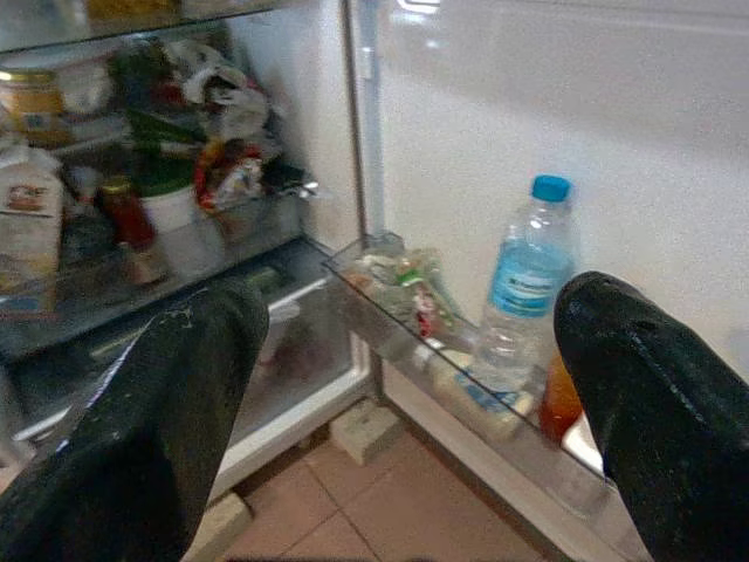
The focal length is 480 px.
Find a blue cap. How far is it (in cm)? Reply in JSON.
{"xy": [550, 187], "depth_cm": 40.2}
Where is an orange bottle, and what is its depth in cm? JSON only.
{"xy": [559, 410], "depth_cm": 43.3}
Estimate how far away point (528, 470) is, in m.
0.466
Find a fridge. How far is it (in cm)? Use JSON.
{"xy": [425, 110], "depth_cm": 51.0}
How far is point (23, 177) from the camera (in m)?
0.559
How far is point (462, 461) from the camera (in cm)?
81.2
